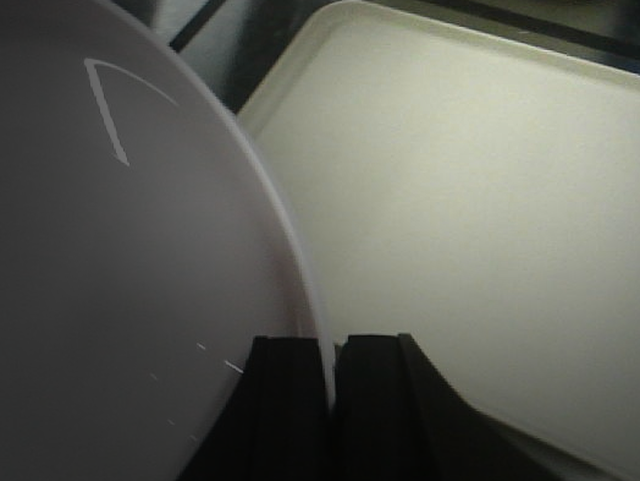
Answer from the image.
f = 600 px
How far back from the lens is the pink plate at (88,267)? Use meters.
0.164 meters
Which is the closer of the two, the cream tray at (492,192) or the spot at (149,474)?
the spot at (149,474)
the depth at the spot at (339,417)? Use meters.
0.093 meters
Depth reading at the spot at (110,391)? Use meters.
0.167 meters
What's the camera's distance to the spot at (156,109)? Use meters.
0.145 meters
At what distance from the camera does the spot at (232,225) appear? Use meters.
0.147 meters
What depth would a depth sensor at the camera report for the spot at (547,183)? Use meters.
0.393 meters
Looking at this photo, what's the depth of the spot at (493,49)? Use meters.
0.462 meters
